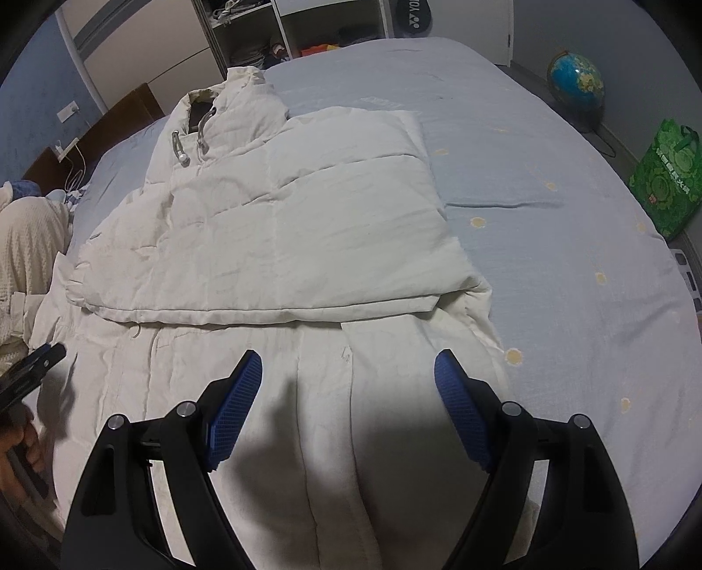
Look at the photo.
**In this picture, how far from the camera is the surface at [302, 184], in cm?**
About 19.0 cm.

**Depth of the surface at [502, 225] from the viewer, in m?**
Close to 0.202 m.

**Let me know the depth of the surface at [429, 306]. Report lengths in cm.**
That's 15.0 cm.

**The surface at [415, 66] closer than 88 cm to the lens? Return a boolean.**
True

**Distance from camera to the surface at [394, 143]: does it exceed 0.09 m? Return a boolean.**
True

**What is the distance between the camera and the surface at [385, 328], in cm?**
Somewhere near 14.5 cm.

